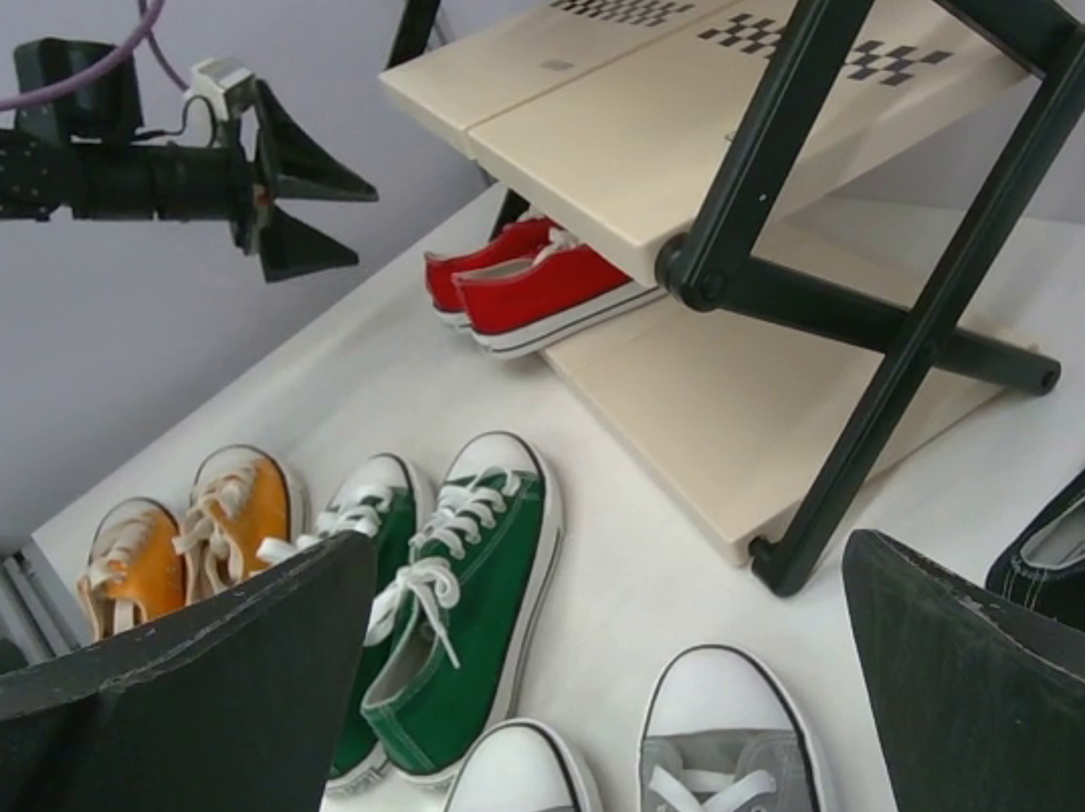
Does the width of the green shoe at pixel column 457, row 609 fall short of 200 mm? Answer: Yes.
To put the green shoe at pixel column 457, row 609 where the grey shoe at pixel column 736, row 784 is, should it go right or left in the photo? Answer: Right.
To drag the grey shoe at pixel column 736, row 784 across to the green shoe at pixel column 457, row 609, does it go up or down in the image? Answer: Up.
